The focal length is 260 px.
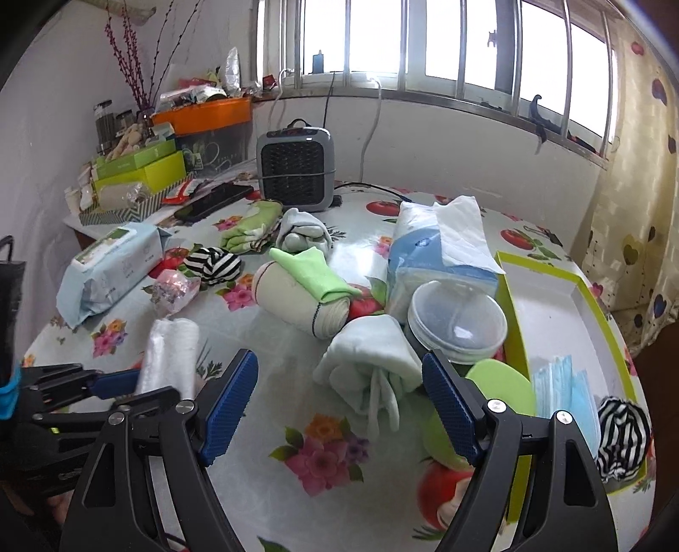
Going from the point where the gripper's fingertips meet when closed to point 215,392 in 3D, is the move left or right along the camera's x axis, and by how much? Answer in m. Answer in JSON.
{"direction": "left", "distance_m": 0.044}

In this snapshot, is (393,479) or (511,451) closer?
(511,451)

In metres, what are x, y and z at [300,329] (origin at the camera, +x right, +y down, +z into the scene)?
(-0.029, 0.035, 0.205)

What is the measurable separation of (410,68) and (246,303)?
681 mm

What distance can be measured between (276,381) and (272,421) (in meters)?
0.032

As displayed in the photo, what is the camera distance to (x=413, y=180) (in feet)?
1.944

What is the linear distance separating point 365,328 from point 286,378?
0.071m

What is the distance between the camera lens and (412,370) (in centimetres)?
13.5

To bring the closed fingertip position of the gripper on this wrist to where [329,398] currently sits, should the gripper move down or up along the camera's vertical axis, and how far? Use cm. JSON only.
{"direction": "down", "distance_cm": 4.2}

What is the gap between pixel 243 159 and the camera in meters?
0.701

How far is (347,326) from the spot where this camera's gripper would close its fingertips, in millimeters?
51

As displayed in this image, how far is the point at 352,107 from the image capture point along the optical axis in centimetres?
53.5

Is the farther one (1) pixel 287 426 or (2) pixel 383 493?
(1) pixel 287 426

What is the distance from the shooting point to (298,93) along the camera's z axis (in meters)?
0.558

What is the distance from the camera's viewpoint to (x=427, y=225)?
0.709 feet

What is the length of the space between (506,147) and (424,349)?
57.8 centimetres

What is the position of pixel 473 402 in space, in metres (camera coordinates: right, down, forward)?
(0.046, 0.040, 0.074)

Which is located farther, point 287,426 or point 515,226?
point 515,226

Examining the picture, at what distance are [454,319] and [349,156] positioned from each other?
58.7cm

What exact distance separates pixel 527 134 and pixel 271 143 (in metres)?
0.557

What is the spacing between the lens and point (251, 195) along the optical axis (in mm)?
478

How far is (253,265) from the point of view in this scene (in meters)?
0.289

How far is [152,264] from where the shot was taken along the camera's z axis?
27.8 cm

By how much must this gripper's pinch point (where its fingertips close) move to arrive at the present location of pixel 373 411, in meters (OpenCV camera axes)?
(0.020, 0.040, 0.014)

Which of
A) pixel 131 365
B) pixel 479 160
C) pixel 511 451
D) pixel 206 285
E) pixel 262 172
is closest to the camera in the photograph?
pixel 511 451

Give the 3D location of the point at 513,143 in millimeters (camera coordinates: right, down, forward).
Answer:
(408, -328, 436)

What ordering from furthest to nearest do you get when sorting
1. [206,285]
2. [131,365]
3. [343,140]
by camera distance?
[343,140], [206,285], [131,365]
